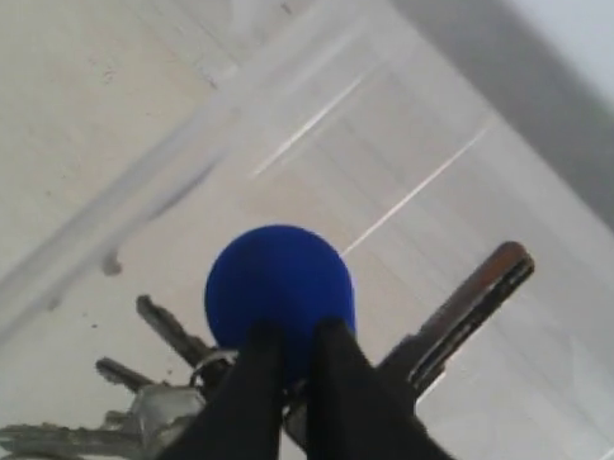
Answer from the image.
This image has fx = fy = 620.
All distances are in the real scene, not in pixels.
- How far from point x=505, y=178 is point x=538, y=380? Tell me briefly.
- Roughly 9.2cm.
- What is the depth value of point x=1, y=304? Tell me briefly.
- Maybe 26.5cm.
- What distance separates point x=501, y=105 from point x=463, y=389? Tell me briefly.
- About 13.0cm, straight-line.
- need distance point x=195, y=243 to point x=454, y=138
Tell me briefly.
- I'd say 12.6cm.
- Give me the depth of point x=195, y=243. Tell me briefly.
- I'd estimate 27.4cm.
- What depth would a depth sensor at the camera report for point x=463, y=389? Tell me briefly.
- I'd estimate 28.3cm.
- How far does point x=538, y=380 lie from the point of view of this shot? Tell me briefly.
- 28.6cm, roughly.
